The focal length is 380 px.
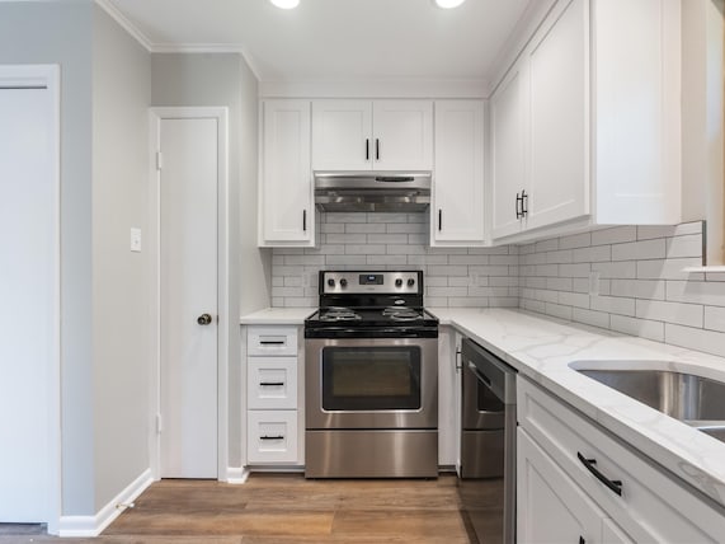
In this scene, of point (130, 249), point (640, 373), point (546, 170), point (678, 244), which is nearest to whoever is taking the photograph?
point (640, 373)

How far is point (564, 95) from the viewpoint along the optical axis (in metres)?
1.49

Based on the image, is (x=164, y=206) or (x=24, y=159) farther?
(x=164, y=206)

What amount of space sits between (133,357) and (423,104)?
2.27 metres

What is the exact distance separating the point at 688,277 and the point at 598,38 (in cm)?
88

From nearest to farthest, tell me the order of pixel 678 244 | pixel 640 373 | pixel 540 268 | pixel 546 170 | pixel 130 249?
pixel 640 373
pixel 678 244
pixel 546 170
pixel 130 249
pixel 540 268

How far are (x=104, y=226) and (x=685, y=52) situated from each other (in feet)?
8.00

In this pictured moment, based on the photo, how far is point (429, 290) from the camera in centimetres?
280

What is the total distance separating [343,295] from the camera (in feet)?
8.99

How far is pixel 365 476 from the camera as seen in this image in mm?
2161

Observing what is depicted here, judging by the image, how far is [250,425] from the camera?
223cm

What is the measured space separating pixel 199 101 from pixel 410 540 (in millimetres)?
2491

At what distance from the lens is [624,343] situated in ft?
4.50

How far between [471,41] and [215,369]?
2.30 metres

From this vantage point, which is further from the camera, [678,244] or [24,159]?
[24,159]

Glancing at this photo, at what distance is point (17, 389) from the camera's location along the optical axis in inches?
70.7

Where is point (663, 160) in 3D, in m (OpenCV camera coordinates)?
(1.07, -0.39, 1.32)

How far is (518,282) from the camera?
2.78 metres

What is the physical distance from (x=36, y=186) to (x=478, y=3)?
2.19m

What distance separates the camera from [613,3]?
129cm

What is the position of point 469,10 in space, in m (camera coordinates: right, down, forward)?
(0.51, -1.25, 1.82)

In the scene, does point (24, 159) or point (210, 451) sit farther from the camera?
point (210, 451)

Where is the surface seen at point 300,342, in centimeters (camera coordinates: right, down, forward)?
(-36, 41, 222)
